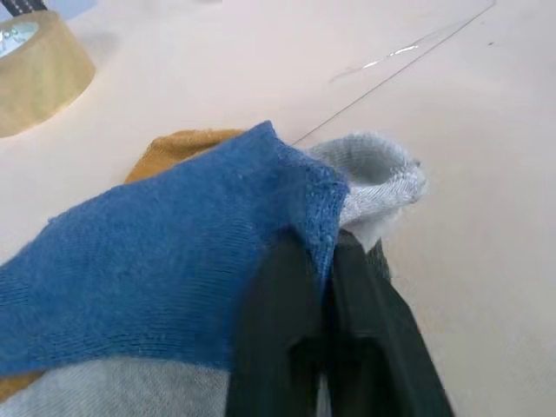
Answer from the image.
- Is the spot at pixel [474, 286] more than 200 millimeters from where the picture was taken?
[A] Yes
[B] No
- [B] No
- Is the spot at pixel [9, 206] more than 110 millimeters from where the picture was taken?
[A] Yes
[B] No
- [A] Yes
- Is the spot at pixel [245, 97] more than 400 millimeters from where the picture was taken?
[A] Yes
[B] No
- [B] No
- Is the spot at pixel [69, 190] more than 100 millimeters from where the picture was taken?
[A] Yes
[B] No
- [A] Yes
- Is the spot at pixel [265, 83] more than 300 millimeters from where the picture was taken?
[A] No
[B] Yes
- [A] No
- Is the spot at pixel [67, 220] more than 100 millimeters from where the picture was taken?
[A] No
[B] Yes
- [B] Yes
